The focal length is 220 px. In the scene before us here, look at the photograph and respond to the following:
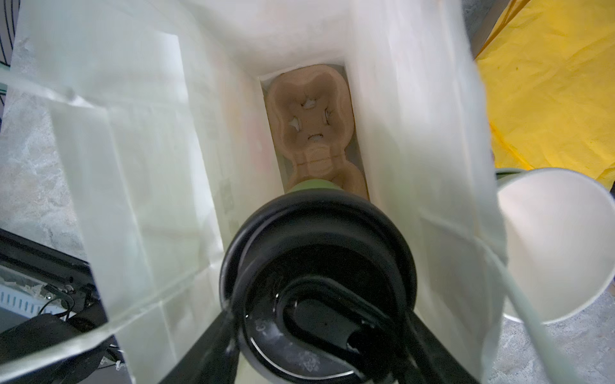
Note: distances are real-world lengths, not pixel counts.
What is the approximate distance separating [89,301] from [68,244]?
0.092m

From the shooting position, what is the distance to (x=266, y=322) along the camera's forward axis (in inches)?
3.19

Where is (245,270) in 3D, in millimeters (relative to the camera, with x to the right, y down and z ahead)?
(-25, 28, 79)

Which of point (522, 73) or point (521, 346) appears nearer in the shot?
point (522, 73)

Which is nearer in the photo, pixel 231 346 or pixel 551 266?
pixel 231 346

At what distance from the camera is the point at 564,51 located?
251 mm

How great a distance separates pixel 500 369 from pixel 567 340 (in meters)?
0.112

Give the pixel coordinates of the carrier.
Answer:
(309, 110)

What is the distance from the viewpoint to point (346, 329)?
0.080m

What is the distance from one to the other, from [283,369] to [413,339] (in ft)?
0.165

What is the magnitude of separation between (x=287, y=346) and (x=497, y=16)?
1.272 ft

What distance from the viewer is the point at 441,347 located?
62 millimetres

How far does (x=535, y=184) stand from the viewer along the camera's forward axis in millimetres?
122

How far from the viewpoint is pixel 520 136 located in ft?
0.872

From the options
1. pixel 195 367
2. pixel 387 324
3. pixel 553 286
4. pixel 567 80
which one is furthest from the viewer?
pixel 567 80

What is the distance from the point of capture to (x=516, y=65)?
10.17 inches

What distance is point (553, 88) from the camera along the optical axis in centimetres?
25.8

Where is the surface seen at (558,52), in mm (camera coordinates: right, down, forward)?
(287, -151, 252)
